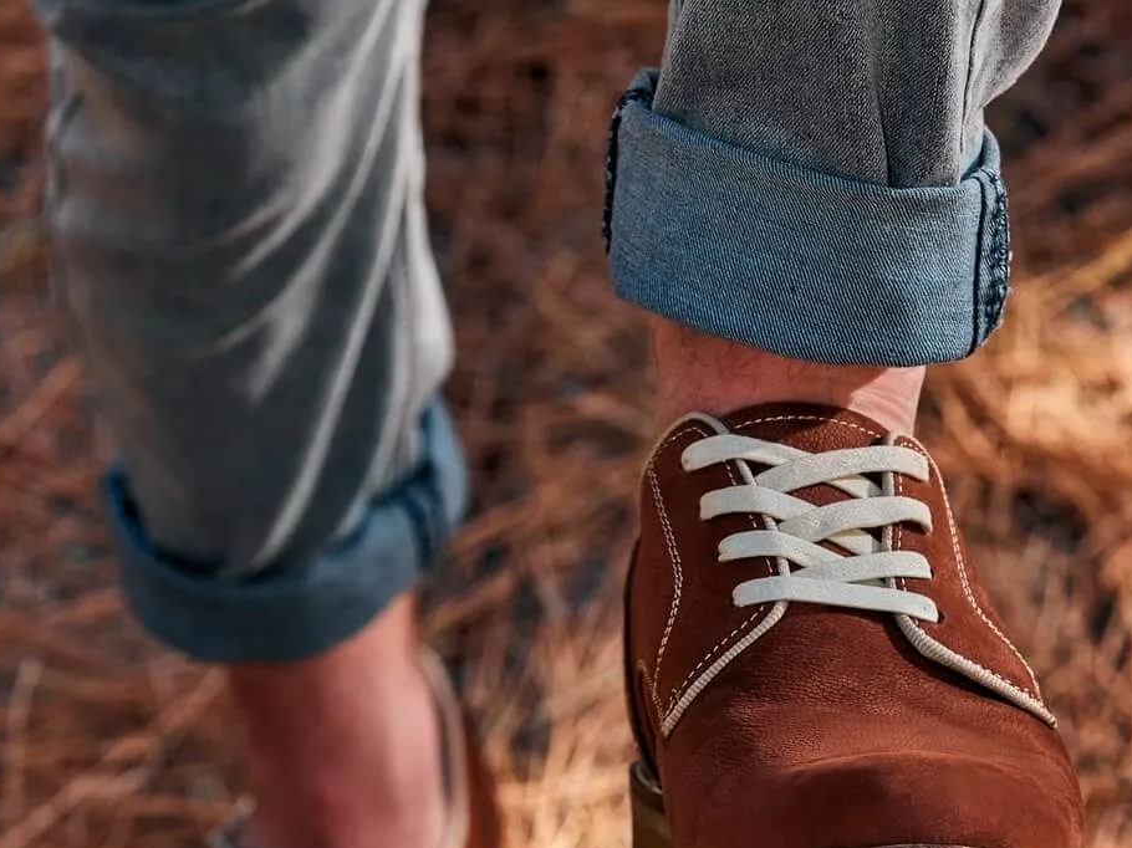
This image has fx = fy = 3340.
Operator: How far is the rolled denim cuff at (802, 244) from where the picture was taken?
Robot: 0.777 m
